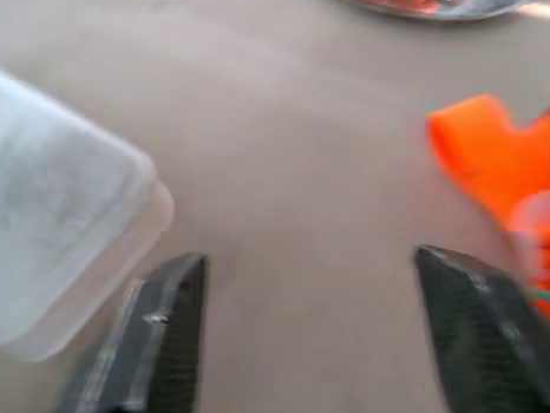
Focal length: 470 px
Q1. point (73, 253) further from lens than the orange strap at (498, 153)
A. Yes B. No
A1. B.

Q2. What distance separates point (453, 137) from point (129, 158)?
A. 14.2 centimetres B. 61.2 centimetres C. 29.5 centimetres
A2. A.

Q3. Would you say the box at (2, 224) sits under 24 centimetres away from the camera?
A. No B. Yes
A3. B.

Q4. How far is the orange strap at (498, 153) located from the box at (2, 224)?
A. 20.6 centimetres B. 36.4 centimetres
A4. A.

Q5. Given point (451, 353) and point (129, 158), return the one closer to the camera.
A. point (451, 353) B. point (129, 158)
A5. A.

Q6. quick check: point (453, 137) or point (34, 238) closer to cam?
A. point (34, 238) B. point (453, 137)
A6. A.

